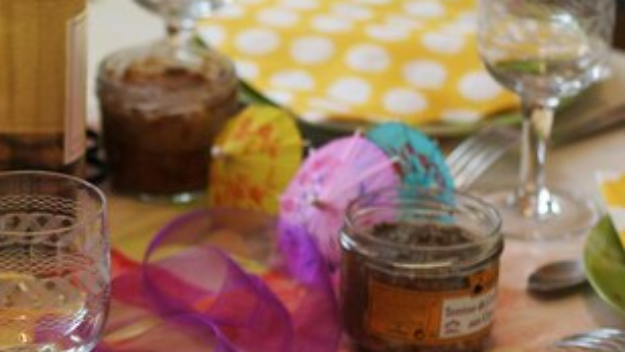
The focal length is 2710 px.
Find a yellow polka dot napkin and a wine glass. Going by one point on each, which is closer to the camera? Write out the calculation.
Yellow polka dot napkin: at (365, 49), depth ≈ 156.8 cm
Wine glass: at (29, 322), depth ≈ 111.6 cm
Depths: 111.6 < 156.8
Closer to the camera: wine glass
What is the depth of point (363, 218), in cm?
130.4
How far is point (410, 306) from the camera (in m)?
1.26
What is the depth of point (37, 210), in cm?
116.0
